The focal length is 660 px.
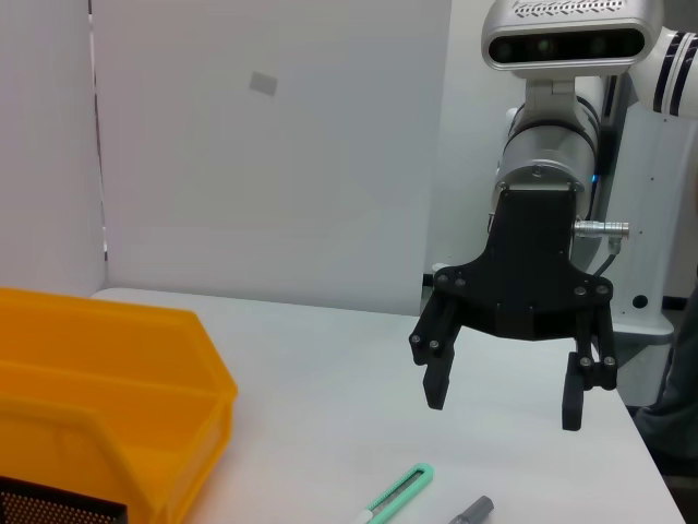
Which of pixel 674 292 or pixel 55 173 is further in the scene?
pixel 674 292

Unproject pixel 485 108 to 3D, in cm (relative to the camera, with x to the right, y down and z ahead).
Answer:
(55.9, -60.3, 257.4)

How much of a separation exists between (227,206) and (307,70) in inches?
7.31

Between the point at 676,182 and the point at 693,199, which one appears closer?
the point at 676,182

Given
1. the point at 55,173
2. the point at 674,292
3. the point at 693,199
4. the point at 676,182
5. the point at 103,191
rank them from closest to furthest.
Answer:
the point at 55,173, the point at 103,191, the point at 676,182, the point at 693,199, the point at 674,292

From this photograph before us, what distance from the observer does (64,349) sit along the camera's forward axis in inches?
19.91

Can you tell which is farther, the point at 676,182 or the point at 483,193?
the point at 483,193

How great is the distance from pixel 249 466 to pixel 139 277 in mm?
395

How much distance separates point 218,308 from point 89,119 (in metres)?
0.26

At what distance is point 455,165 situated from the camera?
2.66 metres

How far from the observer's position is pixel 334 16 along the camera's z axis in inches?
28.28

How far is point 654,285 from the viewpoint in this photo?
2005 millimetres

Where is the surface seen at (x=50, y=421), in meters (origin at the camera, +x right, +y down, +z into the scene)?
(-0.161, 0.087, 0.372)

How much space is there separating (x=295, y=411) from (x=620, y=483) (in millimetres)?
269

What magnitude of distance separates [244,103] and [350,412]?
375 mm

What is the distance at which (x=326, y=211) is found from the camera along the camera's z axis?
79.0cm

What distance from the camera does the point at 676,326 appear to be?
2.69 metres

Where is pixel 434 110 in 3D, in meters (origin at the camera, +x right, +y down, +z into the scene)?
(0.105, -0.172, 0.743)

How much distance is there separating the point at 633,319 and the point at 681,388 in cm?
47.7

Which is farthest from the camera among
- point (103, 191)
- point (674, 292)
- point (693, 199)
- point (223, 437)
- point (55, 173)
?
point (674, 292)

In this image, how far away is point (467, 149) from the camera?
2632mm

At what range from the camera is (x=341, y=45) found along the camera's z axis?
728 millimetres

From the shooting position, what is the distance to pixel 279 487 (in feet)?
1.62
